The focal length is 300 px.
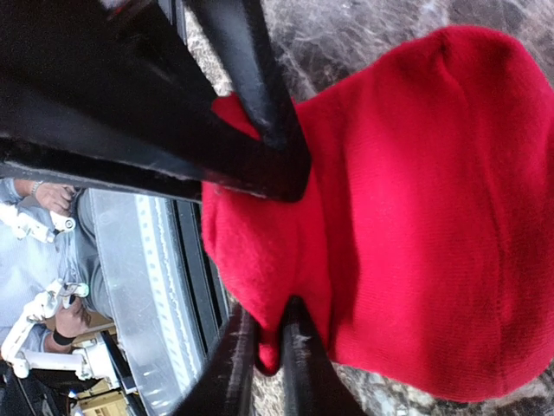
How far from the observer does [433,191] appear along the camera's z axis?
5.6 centimetres

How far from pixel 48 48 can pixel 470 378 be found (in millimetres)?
91

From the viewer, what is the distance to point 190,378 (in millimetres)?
205

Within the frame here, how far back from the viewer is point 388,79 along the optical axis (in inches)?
2.31

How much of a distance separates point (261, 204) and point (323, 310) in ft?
0.12

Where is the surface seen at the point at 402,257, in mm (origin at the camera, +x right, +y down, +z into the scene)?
(31, 11, 63)

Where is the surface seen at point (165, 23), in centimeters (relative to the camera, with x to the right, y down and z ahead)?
(-2.9, -5.3, 7.0)

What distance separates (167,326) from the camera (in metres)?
0.22

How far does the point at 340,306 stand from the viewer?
7.9 cm

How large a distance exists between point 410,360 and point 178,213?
0.503 ft

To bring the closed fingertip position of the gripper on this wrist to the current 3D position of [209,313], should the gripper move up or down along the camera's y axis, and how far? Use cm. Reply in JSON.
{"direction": "down", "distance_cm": 3.0}

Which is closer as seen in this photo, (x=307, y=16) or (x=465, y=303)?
(x=465, y=303)

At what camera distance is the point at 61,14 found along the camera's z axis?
21 mm

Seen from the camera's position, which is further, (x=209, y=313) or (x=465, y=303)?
(x=209, y=313)

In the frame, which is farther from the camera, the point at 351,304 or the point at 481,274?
the point at 351,304

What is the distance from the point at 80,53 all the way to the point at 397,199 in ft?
0.21

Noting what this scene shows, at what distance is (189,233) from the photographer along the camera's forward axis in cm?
16.7

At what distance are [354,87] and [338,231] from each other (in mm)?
38

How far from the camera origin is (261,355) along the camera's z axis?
74 millimetres

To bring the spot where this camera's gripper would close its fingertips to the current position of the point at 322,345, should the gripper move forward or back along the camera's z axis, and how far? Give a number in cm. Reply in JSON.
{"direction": "back", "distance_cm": 2.4}

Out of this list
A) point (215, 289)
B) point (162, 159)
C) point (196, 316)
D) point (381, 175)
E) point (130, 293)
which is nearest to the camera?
point (162, 159)

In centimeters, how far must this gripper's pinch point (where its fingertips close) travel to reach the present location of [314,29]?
8.7

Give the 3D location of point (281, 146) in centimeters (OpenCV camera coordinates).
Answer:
(0.3, -1.5, 6.9)

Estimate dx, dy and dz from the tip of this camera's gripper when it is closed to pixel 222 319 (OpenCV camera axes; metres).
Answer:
(-0.026, 0.029, 0.069)

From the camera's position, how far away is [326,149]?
78mm

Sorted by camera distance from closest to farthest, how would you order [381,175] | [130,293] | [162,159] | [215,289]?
[162,159], [381,175], [215,289], [130,293]

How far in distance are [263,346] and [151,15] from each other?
0.314 ft
